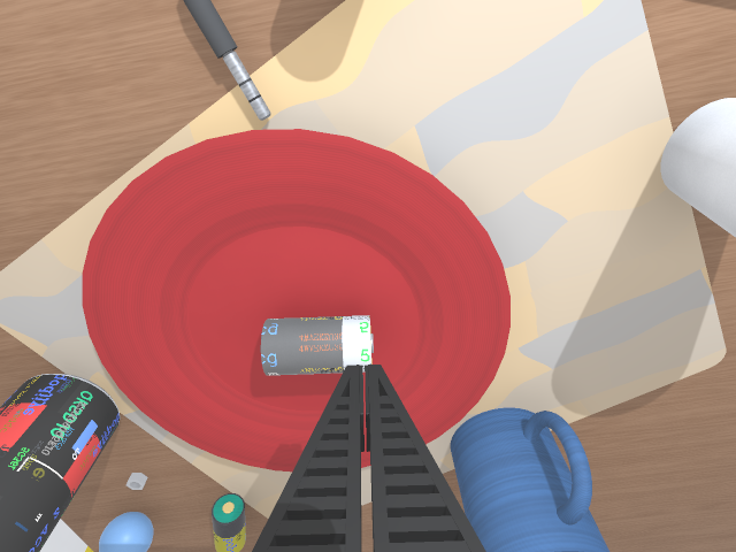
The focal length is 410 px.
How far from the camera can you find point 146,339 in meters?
0.246

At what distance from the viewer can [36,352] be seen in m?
0.263

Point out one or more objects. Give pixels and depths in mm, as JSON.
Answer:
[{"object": "battery", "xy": [315, 344], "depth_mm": 223}, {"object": "can", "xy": [48, 453], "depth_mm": 230}, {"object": "ball", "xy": [127, 534], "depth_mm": 329}, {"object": "plug", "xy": [227, 51], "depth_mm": 172}, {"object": "nut", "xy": [137, 481], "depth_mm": 324}, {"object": "mug", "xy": [524, 483], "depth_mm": 248}]

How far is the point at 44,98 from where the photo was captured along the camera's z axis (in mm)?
189

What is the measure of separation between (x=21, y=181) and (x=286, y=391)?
0.628ft

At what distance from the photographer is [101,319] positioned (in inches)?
9.15

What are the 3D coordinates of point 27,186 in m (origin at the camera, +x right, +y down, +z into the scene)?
(-0.177, -0.046, 0.210)

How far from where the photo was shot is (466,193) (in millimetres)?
216

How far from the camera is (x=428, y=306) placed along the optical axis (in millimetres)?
244

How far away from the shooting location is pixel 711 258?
0.240 m

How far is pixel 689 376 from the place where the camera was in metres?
0.289

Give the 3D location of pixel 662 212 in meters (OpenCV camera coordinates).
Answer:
(0.163, -0.035, 0.223)

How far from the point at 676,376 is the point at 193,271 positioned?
0.331m

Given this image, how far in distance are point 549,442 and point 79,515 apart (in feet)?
1.312

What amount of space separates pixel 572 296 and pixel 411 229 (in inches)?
4.56

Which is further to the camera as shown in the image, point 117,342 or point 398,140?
point 117,342

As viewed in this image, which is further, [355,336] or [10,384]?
[10,384]

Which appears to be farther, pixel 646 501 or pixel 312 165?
pixel 646 501
